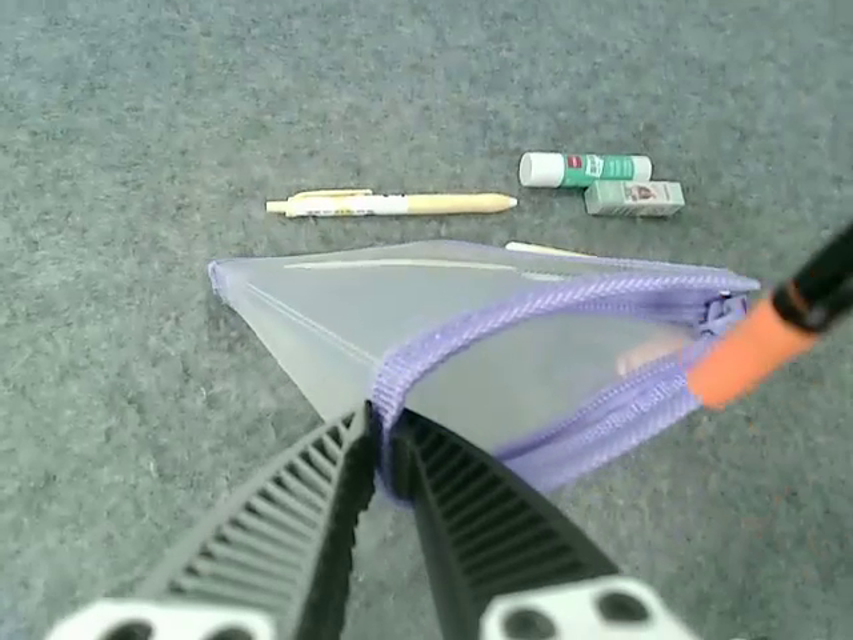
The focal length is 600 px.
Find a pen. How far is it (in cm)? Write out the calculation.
Location: (348, 200)
Edges: (267, 204), (514, 199)
Span in pixels = √((514 − 267)² + (204 − 199)²) = 247 px
Real span ≈ 14.4 cm
Distance from the camera = focal length × real span / span in pixels = 600 × 14.4 / 247 = 35.0 cm
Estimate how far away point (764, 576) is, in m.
0.311
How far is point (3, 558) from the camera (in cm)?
24.9
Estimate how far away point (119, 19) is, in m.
0.355
